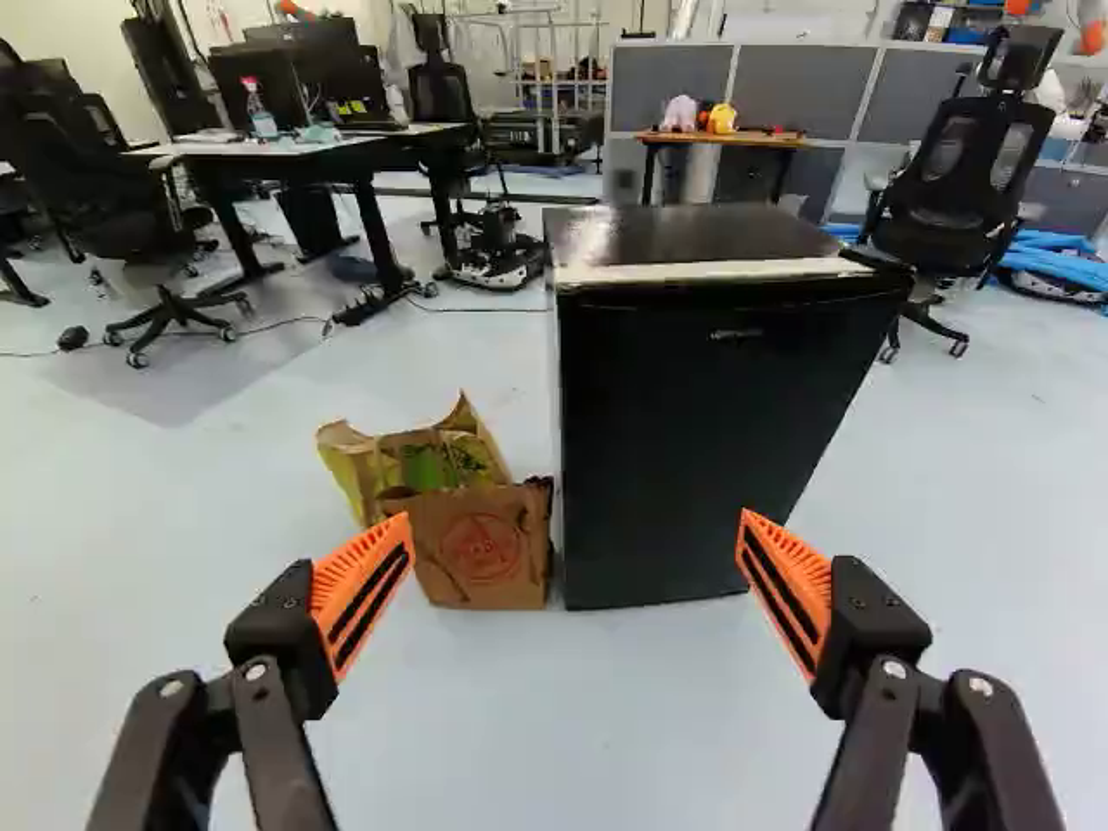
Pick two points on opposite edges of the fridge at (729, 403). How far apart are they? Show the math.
Real size ≈ 45.2 cm
Edge pixels: (559, 407), (851, 401)
Apparent size = √((851 − 559)² + (407 − 401)²) = 292 px
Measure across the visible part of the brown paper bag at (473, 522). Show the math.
Real size ≈ 56.7 cm
Edge pixels: (396, 435), (544, 602)
Apparent size = √((544 − 396)² + (602 − 435)²) = 223 px
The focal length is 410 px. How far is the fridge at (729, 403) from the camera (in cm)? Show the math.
Depth = focal length × real size / apparent size = 410 × 45.2 / 292 = 63.5 cm
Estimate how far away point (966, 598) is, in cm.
100.1
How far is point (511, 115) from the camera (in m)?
4.972
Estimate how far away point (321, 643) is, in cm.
11.7
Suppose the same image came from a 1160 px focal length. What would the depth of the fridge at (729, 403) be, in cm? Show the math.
Depth = focal length × real size / apparent size = 1160 × 45.2 / 292 = 179.6 cm
